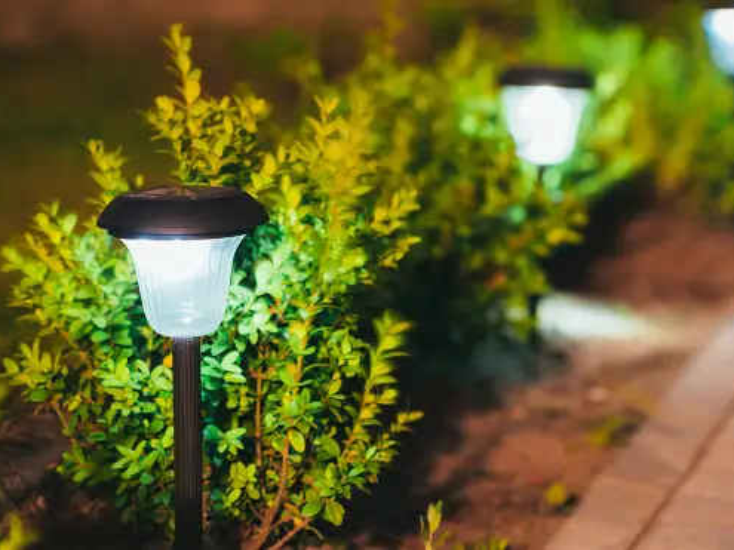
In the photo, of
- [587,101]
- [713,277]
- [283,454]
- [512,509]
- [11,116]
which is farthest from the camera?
[11,116]

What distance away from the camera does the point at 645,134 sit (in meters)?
9.87

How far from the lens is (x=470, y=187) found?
6896 millimetres

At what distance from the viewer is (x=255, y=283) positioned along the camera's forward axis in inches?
175

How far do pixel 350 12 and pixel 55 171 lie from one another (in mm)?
8991

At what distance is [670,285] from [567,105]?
9.03ft

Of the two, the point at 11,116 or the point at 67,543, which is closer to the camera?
the point at 67,543

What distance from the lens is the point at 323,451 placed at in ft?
14.4

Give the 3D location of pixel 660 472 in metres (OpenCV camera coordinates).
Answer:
(1.17, 0.79, 5.61)

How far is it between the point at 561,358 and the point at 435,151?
143cm

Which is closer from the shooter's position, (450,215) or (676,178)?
(450,215)

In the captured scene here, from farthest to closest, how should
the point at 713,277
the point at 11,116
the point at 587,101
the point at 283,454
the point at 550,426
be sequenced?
the point at 11,116 → the point at 713,277 → the point at 587,101 → the point at 550,426 → the point at 283,454

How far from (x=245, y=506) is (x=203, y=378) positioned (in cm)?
44

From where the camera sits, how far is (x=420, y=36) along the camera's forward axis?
56.8 ft

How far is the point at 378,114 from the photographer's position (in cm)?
703

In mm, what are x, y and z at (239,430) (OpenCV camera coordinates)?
(-376, 459, 4174)

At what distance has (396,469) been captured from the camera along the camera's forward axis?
572 centimetres

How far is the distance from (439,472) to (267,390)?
158cm

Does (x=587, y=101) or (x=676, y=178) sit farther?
(x=676, y=178)

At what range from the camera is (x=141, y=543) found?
4.71 metres

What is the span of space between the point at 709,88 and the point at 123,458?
24.0ft

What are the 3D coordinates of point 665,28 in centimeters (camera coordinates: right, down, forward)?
(266, -219, 1253)

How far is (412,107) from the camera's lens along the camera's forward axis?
7.06 meters
